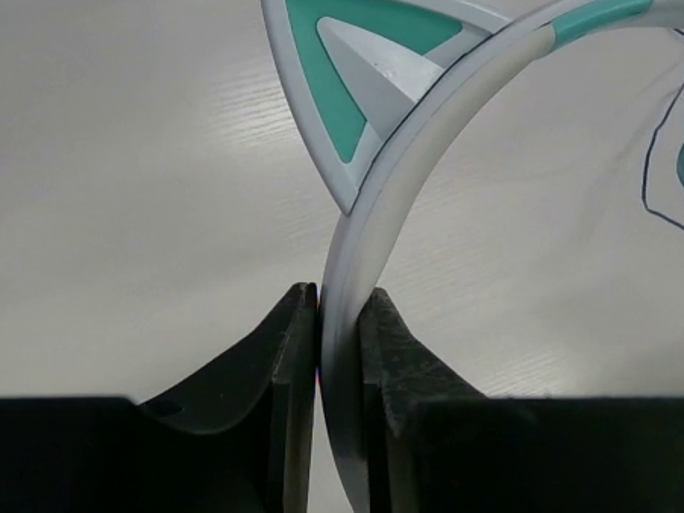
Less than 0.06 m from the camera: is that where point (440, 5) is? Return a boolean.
False
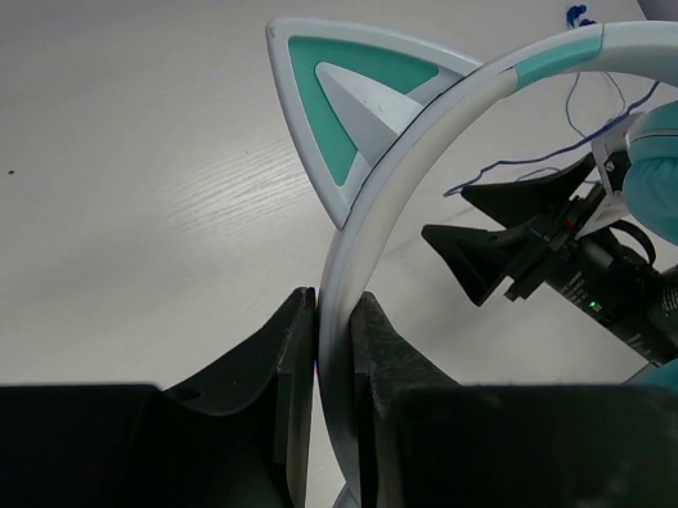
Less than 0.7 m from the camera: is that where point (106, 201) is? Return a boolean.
True
